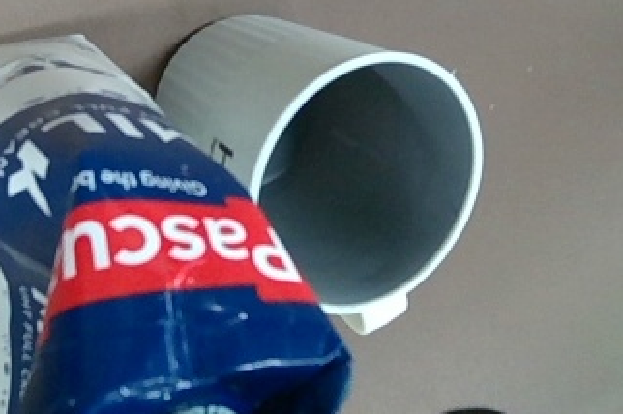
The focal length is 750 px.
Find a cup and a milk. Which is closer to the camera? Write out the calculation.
Cup: at (366, 161), depth ≈ 27.9 cm
Milk: at (151, 277), depth ≈ 11.4 cm
Compare the depths: 11.4 < 27.9
Answer: milk
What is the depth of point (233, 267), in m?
0.12
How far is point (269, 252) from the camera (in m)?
0.13
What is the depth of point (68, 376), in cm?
10.4
